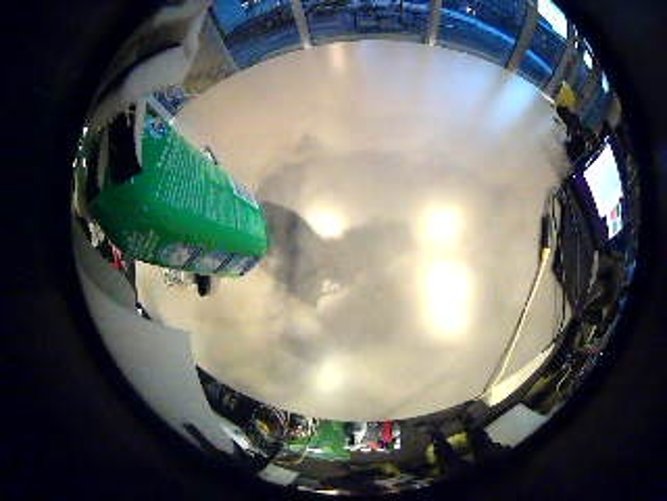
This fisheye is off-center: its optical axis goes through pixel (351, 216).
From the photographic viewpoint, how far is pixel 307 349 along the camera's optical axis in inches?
5.91

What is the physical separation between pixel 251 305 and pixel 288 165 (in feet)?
0.711

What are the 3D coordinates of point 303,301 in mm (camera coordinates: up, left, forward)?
(-115, 66, 172)

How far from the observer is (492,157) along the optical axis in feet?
0.722

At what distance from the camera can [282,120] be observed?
27.0 centimetres

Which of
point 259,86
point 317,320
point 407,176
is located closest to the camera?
point 317,320

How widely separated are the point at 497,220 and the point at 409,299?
0.177 metres

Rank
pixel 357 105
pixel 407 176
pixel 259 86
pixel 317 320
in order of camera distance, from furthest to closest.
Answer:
pixel 259 86 > pixel 357 105 > pixel 407 176 > pixel 317 320

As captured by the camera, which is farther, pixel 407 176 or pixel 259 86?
pixel 259 86

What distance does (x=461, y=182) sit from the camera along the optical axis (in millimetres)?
208

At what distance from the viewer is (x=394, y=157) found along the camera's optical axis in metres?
0.226

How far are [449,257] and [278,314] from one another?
0.765 ft

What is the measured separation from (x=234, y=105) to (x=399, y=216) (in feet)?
1.706

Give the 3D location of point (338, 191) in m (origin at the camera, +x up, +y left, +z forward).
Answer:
(0.025, 0.024, 0.214)

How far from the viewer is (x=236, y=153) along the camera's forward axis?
254 millimetres

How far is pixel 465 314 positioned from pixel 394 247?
0.135 m

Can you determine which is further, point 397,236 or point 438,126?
point 438,126

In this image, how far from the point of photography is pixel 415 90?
0.904ft

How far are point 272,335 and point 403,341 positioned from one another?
17.1 centimetres

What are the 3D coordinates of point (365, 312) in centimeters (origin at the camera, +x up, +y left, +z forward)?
(-12.2, -1.1, 16.4)

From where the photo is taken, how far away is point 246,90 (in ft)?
1.108

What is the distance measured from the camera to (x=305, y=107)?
0.901 ft
